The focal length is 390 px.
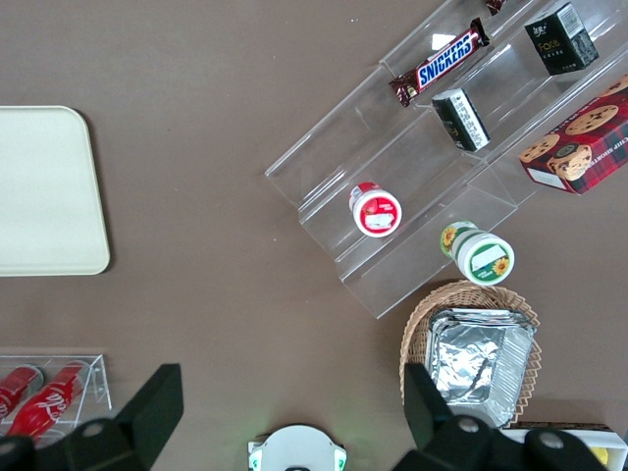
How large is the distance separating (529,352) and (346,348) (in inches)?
11.67

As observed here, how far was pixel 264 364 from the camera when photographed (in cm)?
69.5

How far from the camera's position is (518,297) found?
623 mm

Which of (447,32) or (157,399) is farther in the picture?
(447,32)

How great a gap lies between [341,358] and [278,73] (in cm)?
48.4

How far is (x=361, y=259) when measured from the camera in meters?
0.586

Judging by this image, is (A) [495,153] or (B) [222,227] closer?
(A) [495,153]

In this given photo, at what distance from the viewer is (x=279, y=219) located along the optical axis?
617mm

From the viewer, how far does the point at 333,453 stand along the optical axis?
70.9 centimetres

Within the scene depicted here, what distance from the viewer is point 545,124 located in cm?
53.2

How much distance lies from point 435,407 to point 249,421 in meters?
0.708

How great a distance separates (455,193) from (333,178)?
0.591 ft

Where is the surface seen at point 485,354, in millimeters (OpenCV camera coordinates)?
(275, 203, 651)

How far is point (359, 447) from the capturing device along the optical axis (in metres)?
0.757

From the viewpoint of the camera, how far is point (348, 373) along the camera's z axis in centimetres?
70.4

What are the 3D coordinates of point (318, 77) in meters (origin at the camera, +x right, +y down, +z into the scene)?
(-0.002, -0.222, 0.556)

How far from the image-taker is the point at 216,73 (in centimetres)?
55.0

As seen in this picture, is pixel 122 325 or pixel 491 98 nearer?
pixel 491 98

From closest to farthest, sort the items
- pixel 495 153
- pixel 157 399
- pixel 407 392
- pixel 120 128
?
pixel 157 399, pixel 407 392, pixel 495 153, pixel 120 128

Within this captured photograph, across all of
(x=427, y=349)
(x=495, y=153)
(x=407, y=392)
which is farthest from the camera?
(x=427, y=349)

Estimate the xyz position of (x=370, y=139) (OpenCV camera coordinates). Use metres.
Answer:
(0.075, -0.139, 0.582)

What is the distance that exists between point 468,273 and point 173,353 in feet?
1.743

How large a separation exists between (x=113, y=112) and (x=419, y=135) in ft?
1.464
